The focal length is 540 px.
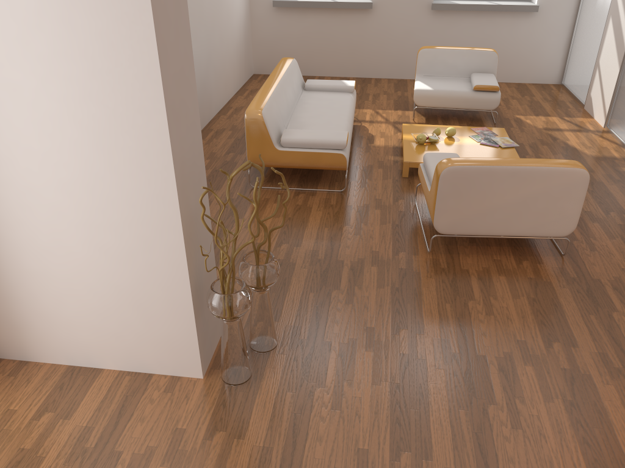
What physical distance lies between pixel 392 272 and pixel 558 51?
5.36 m

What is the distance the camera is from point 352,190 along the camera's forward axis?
4.48 meters

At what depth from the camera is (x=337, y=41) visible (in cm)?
749

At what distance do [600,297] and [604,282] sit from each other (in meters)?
0.18

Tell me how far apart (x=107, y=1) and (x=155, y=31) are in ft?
0.58

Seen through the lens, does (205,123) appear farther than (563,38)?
No

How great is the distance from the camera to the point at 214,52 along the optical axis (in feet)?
19.8

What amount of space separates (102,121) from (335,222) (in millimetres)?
2230

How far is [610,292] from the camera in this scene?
3258 millimetres

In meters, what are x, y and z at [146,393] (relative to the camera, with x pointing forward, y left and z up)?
(2.56, 0.79, -0.76)

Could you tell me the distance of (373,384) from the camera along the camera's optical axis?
2.61 metres

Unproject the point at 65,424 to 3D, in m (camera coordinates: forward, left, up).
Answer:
(2.40, 1.10, -0.85)

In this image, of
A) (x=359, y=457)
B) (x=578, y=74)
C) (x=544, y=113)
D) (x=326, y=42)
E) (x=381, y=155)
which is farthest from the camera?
(x=326, y=42)

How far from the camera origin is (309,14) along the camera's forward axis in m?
7.36

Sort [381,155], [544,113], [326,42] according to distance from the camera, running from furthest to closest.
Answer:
[326,42], [544,113], [381,155]

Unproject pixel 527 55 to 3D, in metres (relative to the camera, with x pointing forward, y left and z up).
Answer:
(7.25, -2.88, 2.39)

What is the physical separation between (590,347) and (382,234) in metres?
1.52

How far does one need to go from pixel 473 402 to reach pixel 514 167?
1479mm

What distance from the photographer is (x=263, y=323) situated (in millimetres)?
2718

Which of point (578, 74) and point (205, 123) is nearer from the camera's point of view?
point (205, 123)

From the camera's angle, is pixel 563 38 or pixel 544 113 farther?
pixel 563 38

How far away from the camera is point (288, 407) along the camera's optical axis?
2.49 metres

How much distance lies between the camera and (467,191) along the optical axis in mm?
3351
